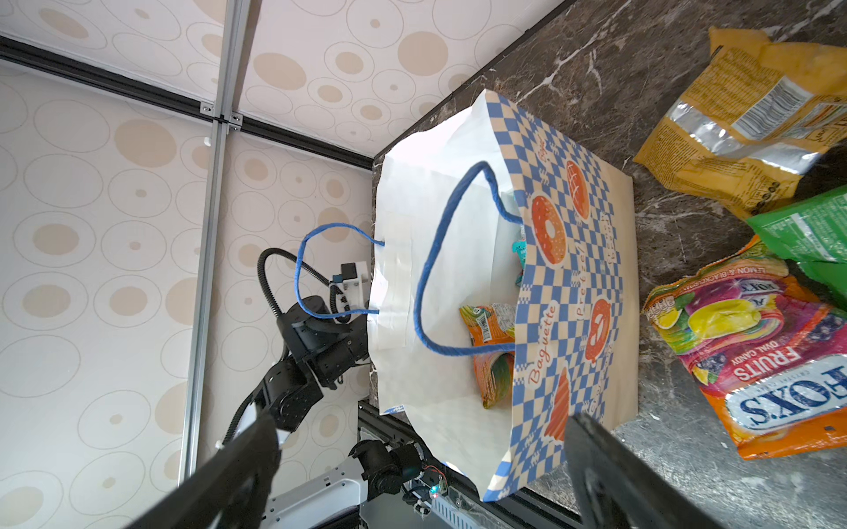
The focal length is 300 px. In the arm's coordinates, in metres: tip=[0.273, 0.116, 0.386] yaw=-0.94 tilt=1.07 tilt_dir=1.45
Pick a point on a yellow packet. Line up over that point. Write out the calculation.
Yellow packet: pixel (742, 135)
Going straight down, the gripper lands at: (689, 350)
Error right in the image ≈ 0.063 m
Error up in the image ≈ 0.184 m
Image right, in the arm's axes = (cos(yaw), sin(yaw)) = (cos(-0.94), sin(-0.94)) = (0.590, -0.808)
Image up, in the arm's axes = (-sin(yaw), cos(yaw)) = (0.808, 0.590)
Move = error right × image right + error up × image up = 0.063 × (0.590, -0.808) + 0.184 × (0.808, 0.590) = (0.186, 0.058) m
New position = tip + move = (0.273, 0.116) + (0.186, 0.058) = (0.459, 0.174) m
Length of the move = √(0.186² + 0.058²) = 0.195 m
Lined up already (within 0.02 m)? 0.195 ≥ 0.02, so no
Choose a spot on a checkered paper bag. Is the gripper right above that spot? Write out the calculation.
Checkered paper bag: pixel (569, 195)
Going straight down, the gripper lands at: (689, 350)
Error right in the image ≈ -0.029 m
Error up in the image ≈ 0.124 m
Image right, in the arm's axes = (cos(yaw), sin(yaw)) = (cos(-0.94), sin(-0.94)) = (0.590, -0.808)
Image up, in the arm's axes = (-sin(yaw), cos(yaw)) = (0.808, 0.590)
Move = error right × image right + error up × image up = -0.029 × (0.590, -0.808) + 0.124 × (0.808, 0.590) = (0.083, 0.097) m
New position = tip + move = (0.273, 0.116) + (0.083, 0.097) = (0.356, 0.213) m
Length of the move = √(0.083² + 0.097²) = 0.128 m
Lined up (within 0.02 m)? 0.128 ≥ 0.02, so no
